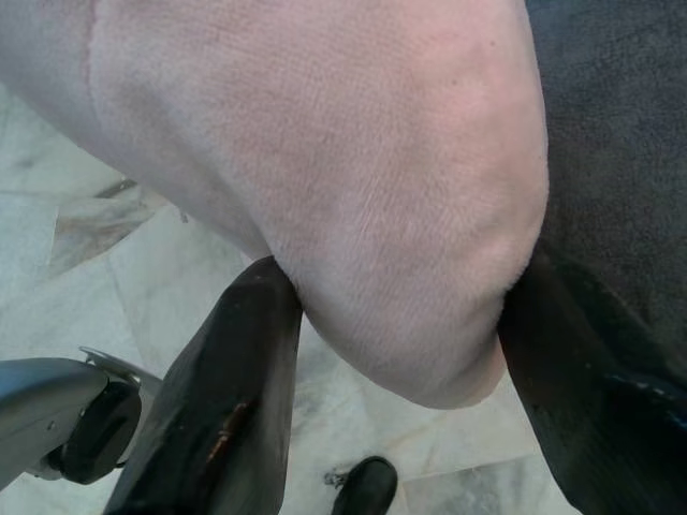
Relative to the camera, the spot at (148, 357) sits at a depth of 75 cm.
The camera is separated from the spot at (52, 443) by 29 cm.
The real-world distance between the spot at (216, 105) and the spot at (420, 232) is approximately 4 cm.
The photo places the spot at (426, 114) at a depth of 7 cm.
